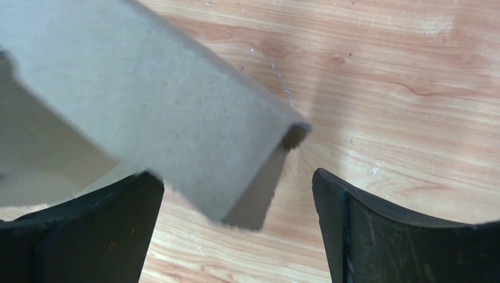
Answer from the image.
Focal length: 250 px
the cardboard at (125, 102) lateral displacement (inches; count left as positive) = +0.7
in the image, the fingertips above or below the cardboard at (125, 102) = below
